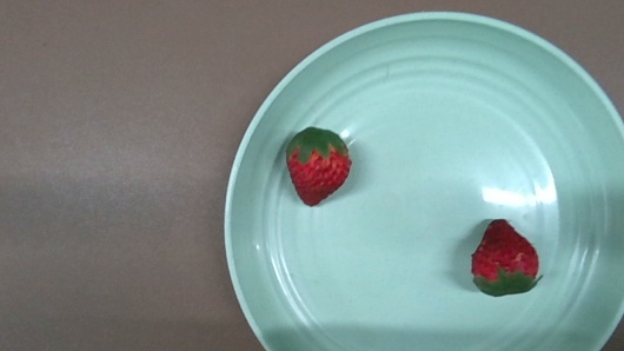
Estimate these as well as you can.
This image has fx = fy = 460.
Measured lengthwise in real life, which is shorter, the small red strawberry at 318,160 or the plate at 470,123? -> small red strawberry
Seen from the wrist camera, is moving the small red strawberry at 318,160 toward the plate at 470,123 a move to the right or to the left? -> right
